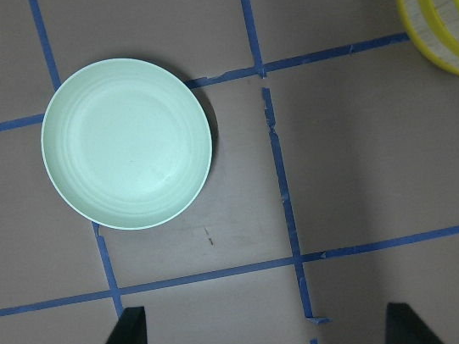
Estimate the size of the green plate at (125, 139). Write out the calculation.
True size ≈ 19.9 cm
Edges: (64, 82), (187, 205)
Size in pixels = sqrt((187 - 64)^2 + (205 - 82)^2) = 174 px
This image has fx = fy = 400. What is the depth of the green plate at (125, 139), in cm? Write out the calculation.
Depth = focal length * true size / size in pixels = 400 * 19.9 / 174 = 45.7 cm
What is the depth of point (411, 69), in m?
0.45
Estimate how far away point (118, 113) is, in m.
0.47
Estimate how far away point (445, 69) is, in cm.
43.5
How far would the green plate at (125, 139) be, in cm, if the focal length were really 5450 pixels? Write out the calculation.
Depth = focal length * true size / size in pixels = 5450 * 19.9 / 174 = 623.3 cm
